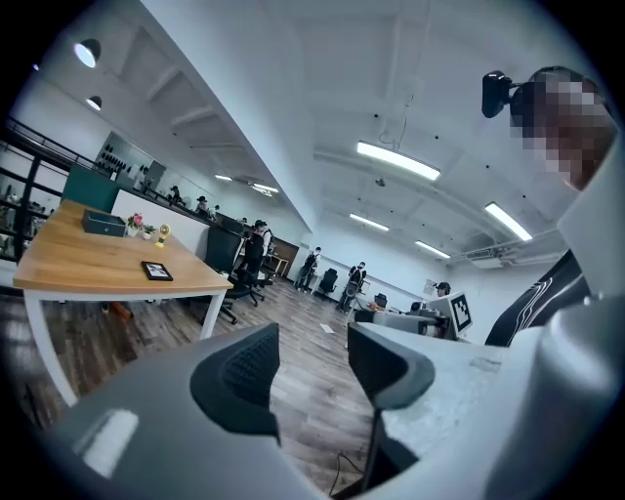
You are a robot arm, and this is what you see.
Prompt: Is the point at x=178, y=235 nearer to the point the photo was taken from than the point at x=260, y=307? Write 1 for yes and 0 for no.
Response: 1

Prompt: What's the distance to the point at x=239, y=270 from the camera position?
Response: Roughly 2.21 m from the viewpoint.

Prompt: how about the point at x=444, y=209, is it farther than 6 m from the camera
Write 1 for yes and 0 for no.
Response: 0

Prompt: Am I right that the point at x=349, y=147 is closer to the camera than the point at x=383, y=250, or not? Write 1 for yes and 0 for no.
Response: 1

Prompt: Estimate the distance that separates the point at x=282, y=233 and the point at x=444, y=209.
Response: About 5.02 m apart.

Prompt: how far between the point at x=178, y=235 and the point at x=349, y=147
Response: That's roughly 3.29 m.

